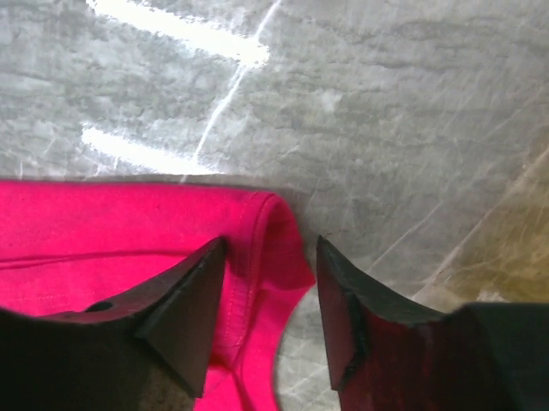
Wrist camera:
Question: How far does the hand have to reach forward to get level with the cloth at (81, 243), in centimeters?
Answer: 1.0 cm.

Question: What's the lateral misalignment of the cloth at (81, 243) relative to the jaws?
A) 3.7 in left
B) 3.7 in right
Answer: A

